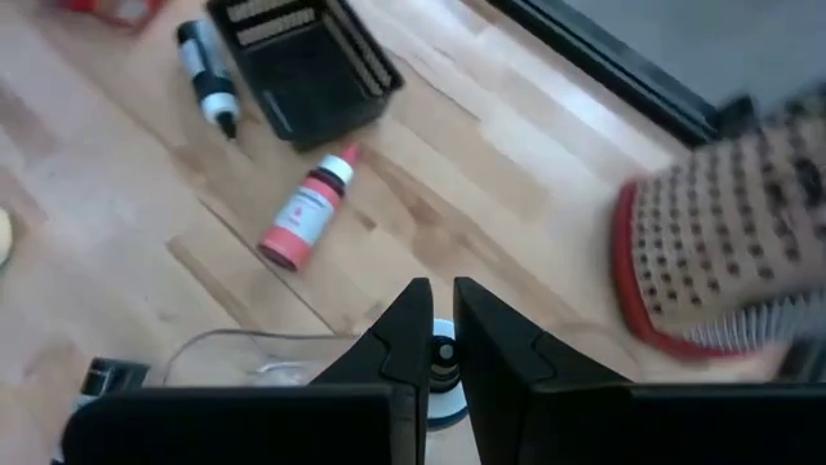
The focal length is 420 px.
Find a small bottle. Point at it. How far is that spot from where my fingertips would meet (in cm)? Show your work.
Where the fingertips would meet: at (452, 303), depth ≈ 10.9 cm
Small bottle: at (305, 215), depth ≈ 31.9 cm
Ahead = object depth - fingertip depth = 31.9 - 10.9 = 21.0 cm
Right of the fingertips ≈ -9.1 cm
Down from the fingertips ≈ -3.1 cm
Distance = sqrt(ahead^2 + right^2 + down^2) = sqrt(21.0^2 + (-9.1)^2 + (-3.1)^2) = 23.1 cm
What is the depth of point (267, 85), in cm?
38.9
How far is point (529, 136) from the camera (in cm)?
40.4
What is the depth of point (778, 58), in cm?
124.5
